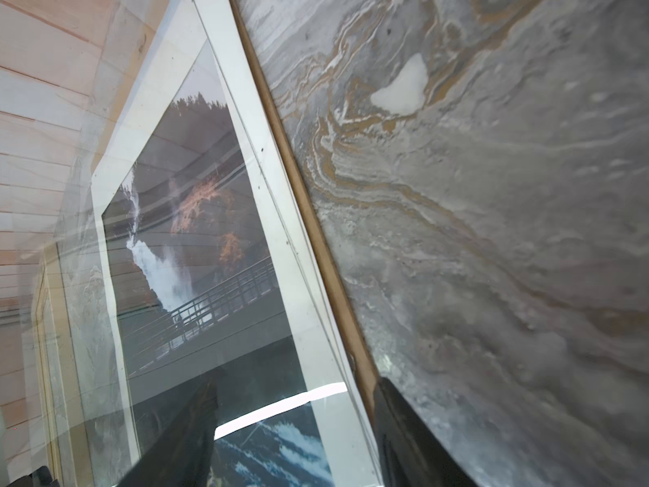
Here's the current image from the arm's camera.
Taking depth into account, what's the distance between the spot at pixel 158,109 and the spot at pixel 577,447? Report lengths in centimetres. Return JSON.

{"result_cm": 29.5}

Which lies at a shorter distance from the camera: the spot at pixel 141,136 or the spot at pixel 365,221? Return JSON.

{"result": "spot at pixel 365,221"}

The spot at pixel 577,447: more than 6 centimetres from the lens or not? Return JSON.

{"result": true}

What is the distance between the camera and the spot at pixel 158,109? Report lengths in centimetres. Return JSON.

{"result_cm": 21.5}

